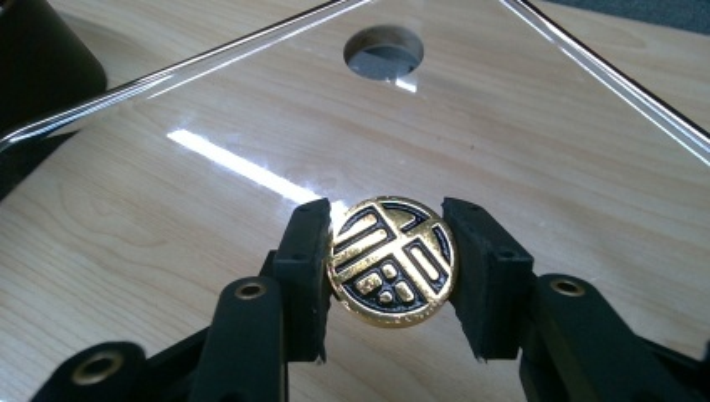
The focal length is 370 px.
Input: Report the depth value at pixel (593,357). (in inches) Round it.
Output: 2 inches
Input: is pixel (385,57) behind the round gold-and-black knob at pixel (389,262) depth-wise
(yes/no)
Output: Yes
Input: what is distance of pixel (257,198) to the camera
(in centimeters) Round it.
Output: 19 centimeters
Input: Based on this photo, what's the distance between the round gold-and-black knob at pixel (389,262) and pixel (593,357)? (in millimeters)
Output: 45 millimeters
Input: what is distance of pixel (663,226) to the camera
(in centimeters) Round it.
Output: 16 centimeters
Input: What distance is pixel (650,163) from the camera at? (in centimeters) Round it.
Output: 18 centimeters
